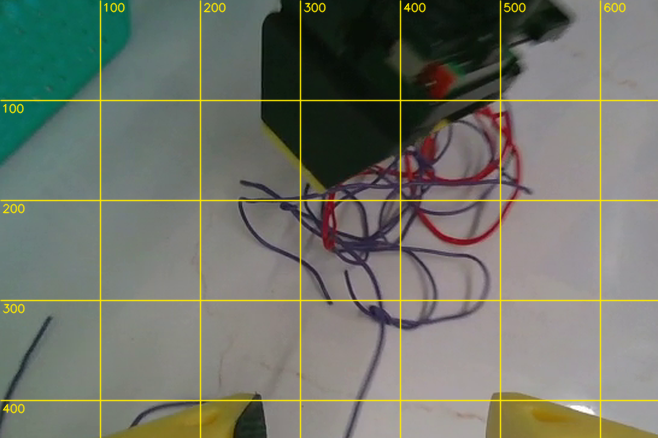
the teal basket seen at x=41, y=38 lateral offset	Left by 0.151 meters
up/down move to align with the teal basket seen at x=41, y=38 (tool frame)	Up by 0.063 meters
